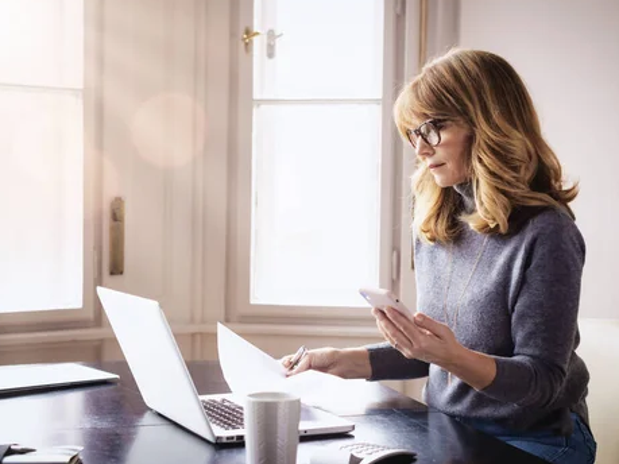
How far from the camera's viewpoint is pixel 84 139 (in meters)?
2.82

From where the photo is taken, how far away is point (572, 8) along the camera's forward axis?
2.74 metres

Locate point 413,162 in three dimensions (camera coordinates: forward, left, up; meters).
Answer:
(2.94, -0.34, 0.23)

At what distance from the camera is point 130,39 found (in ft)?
9.41

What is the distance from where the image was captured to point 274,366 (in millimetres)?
1757

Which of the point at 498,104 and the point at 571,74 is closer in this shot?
the point at 498,104

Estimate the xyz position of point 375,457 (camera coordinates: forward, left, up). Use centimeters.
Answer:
(130, -10, -33)

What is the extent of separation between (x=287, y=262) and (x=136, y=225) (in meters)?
0.53

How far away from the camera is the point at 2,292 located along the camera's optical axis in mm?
2766

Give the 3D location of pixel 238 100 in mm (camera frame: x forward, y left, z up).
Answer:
(2974, 239, 440)

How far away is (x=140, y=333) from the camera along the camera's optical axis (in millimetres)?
1516

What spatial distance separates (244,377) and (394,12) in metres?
1.69

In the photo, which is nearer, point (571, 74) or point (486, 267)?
point (486, 267)

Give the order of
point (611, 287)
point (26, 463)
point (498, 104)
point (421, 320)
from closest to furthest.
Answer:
point (26, 463)
point (421, 320)
point (498, 104)
point (611, 287)

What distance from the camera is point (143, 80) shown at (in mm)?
2881

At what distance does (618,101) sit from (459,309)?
1078 millimetres

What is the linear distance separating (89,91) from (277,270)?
861 millimetres

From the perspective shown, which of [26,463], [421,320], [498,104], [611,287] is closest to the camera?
[26,463]

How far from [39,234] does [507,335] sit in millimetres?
1652

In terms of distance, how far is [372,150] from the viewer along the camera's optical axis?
3.03 metres

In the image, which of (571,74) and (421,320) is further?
(571,74)

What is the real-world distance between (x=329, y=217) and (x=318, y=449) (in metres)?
1.77

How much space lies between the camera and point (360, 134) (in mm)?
3039
